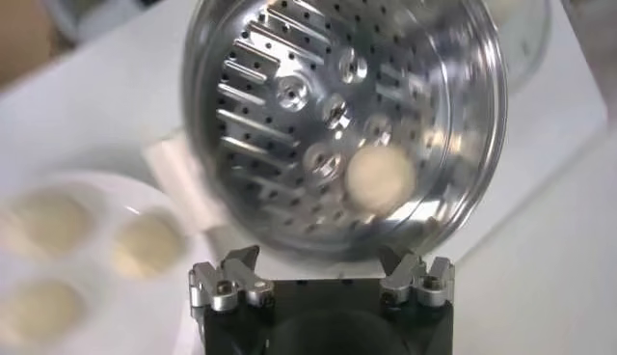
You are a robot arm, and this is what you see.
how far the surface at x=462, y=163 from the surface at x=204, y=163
The distance of the surface at x=462, y=163 from the surface at x=204, y=163 is about 26.3 cm.

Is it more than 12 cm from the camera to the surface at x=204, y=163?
Yes.

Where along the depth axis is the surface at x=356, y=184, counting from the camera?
In this image, the depth of the surface at x=356, y=184 is roughly 33.0 cm.

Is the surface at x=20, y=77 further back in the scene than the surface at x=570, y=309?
Yes.

